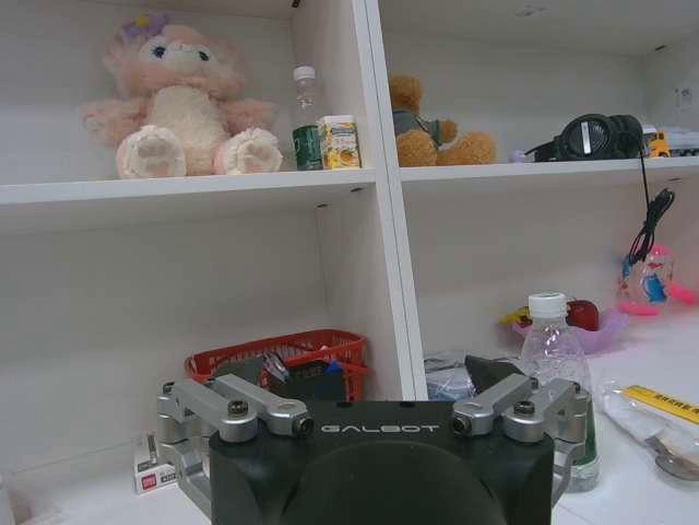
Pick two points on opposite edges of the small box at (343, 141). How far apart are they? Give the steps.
Real size ≈ 5.2 cm
Edges: (320, 145), (358, 140)
Apparent size = sqrt((358 - 320)^2 + (145 - 140)^2) = 38 px
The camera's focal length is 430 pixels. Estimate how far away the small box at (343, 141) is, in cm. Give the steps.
Distance from the camera = focal length * real size / apparent size = 430 * 5.2 / 38 = 58.8 cm
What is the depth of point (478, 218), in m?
0.92
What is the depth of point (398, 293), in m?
0.56
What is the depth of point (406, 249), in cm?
56.7
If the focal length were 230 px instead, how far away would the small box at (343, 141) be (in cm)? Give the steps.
Distance from the camera = focal length * real size / apparent size = 230 * 5.2 / 38 = 31.5 cm
